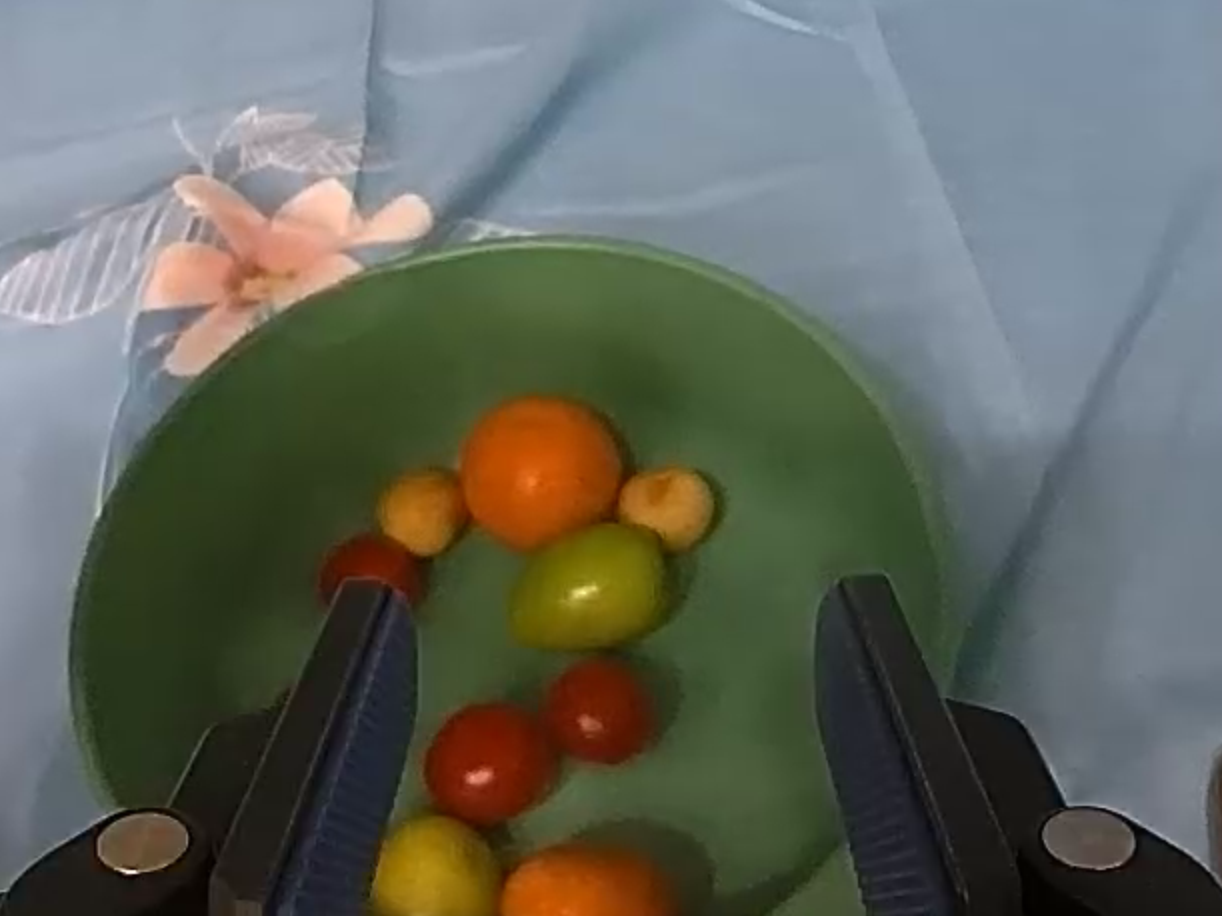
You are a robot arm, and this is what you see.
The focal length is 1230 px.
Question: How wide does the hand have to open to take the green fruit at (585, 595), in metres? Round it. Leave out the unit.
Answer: 0.04

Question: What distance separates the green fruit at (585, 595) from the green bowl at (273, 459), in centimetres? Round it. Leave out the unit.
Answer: 10

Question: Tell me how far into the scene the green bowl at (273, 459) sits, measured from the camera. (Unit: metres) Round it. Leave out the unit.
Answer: 0.33

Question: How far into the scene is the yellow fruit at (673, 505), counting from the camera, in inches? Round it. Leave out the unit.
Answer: 13

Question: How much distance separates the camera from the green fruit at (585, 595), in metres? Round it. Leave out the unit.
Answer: 0.31

